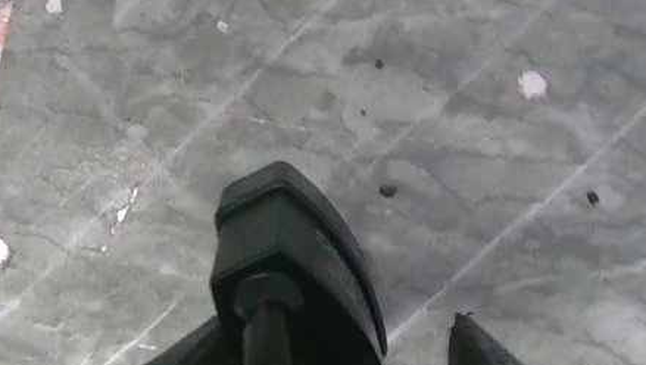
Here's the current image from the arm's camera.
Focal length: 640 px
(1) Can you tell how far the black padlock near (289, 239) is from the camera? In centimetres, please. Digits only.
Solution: 12.5
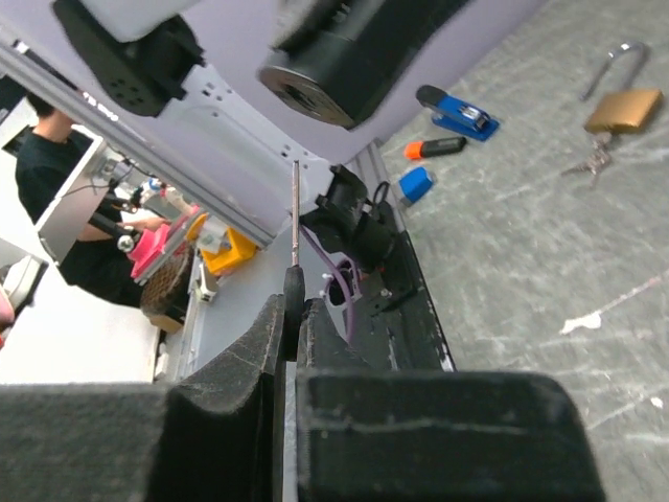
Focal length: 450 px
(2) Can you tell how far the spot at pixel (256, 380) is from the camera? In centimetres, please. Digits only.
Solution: 7.7
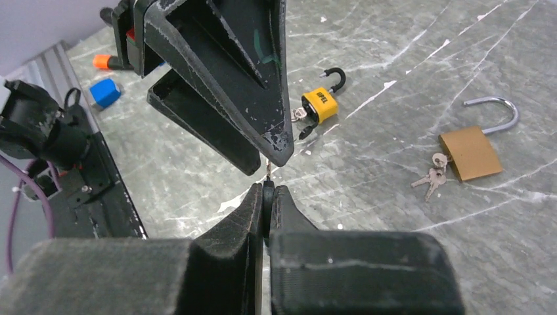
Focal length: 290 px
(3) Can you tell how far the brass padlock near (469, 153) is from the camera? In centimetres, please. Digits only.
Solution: 35.7
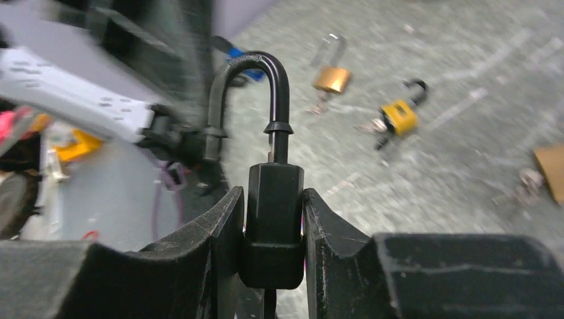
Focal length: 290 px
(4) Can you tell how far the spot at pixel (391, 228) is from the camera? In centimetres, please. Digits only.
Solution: 39.8
